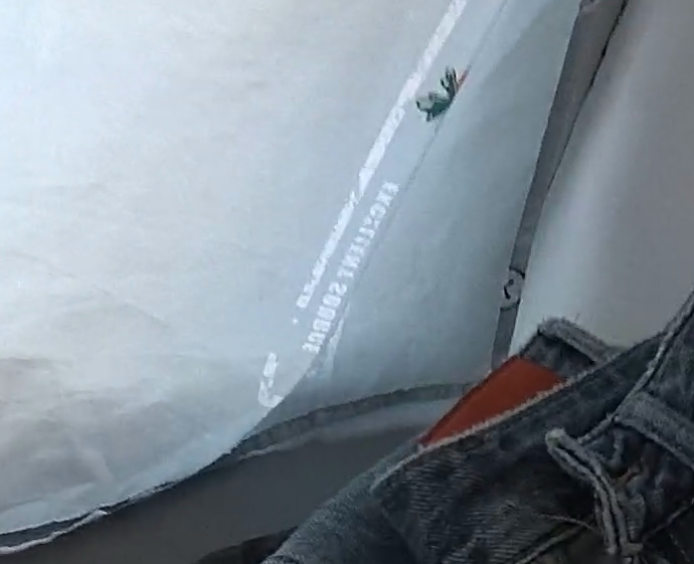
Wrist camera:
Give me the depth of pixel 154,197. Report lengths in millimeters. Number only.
269
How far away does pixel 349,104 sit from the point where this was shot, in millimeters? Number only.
287
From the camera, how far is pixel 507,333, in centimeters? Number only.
40
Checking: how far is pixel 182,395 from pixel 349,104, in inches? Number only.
5
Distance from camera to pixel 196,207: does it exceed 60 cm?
no
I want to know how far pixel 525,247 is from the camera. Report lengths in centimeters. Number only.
38
